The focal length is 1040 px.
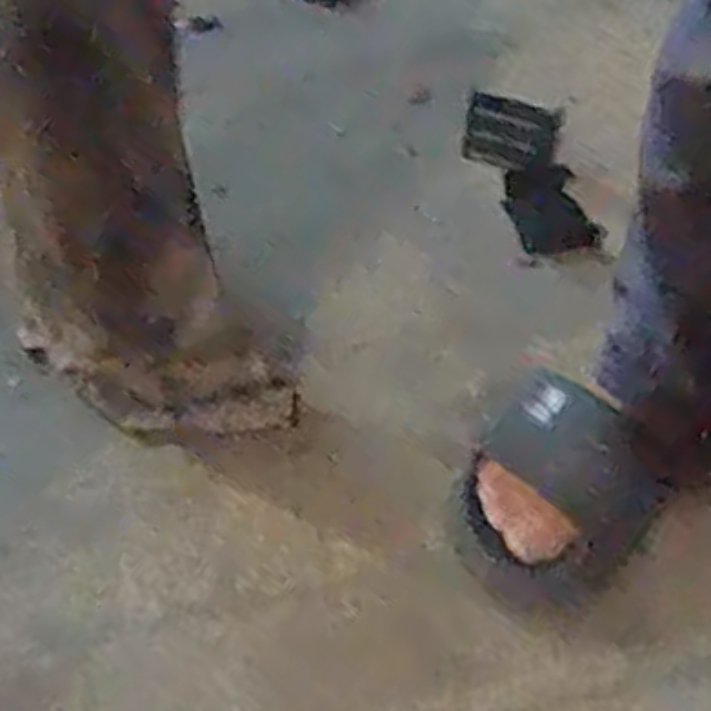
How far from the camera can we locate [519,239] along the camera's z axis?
2.934 feet

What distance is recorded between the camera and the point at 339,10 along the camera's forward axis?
1279 mm

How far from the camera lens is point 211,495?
712 mm

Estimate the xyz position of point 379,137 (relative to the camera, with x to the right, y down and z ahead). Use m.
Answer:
(0.024, -0.221, 1.035)

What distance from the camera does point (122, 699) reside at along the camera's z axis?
61.3 cm

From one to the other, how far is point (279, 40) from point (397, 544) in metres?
0.76

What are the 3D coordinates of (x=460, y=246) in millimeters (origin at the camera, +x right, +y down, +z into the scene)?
(90, -96, 898)

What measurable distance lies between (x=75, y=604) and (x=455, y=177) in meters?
0.52

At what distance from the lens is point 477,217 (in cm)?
92.3

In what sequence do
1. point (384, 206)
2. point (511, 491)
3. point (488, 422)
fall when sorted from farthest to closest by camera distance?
point (384, 206)
point (488, 422)
point (511, 491)

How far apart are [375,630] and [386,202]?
1.405 ft

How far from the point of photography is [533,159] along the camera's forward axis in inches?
37.44

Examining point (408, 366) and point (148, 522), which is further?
point (408, 366)

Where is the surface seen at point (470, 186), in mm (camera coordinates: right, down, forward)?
(105, -157, 954)

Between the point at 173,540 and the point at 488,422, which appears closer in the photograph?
the point at 173,540

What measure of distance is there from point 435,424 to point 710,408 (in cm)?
19.0

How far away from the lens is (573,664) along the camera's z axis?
648 millimetres

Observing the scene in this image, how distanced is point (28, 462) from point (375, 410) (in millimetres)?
250

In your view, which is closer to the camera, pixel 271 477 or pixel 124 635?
pixel 124 635

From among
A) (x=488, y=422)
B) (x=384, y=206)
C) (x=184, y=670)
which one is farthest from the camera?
(x=384, y=206)

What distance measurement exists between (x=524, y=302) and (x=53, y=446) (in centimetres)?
38.5

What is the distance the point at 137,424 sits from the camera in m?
0.74

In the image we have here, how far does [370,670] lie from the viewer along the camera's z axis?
0.64 metres
